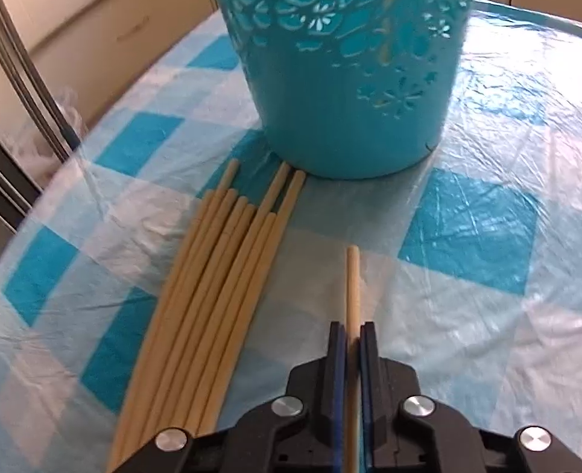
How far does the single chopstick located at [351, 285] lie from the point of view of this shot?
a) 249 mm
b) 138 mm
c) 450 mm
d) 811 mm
b) 138 mm
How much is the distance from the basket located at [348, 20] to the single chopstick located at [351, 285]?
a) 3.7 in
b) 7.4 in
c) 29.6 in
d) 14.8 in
a) 3.7 in
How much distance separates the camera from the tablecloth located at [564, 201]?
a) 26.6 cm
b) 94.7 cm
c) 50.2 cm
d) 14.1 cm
d) 14.1 cm
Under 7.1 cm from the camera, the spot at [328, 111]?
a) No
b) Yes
a) No
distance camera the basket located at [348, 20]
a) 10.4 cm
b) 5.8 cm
a) 10.4 cm
